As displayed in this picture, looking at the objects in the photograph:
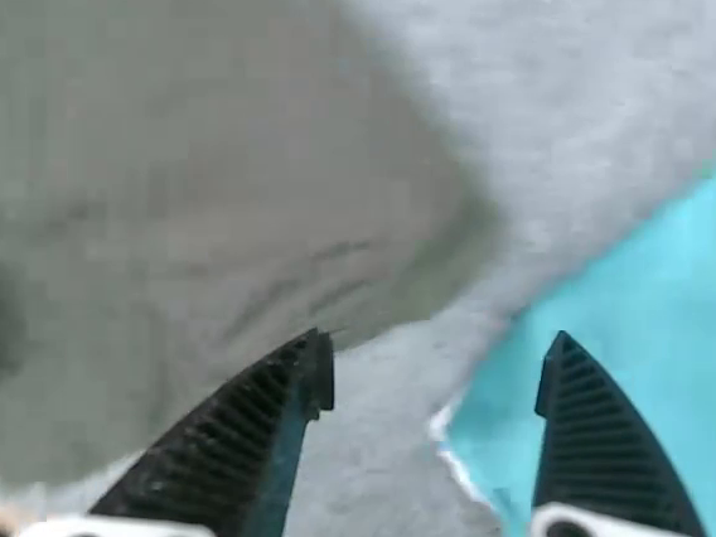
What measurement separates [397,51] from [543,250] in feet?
0.286

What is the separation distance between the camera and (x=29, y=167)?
19.2cm

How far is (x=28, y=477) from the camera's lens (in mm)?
238

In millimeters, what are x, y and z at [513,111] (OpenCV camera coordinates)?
(52, -52, 190)

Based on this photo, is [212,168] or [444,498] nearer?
[212,168]

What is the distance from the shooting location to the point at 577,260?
0.210 meters

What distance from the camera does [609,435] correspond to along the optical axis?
97mm

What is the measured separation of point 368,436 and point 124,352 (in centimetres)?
10.2

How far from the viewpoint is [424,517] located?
0.253 metres

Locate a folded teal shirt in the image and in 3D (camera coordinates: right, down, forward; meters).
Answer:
(672,305), at (0.100, 0.012, 0.182)

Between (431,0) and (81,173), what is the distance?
0.416 ft

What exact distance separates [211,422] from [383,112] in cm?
12.3

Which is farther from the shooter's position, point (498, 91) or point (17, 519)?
point (17, 519)

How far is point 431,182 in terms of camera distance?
0.198 meters

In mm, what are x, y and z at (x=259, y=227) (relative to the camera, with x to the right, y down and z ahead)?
(-35, -14, 202)

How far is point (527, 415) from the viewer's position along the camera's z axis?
0.177 metres

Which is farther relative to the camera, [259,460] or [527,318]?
[527,318]

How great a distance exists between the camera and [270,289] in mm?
211
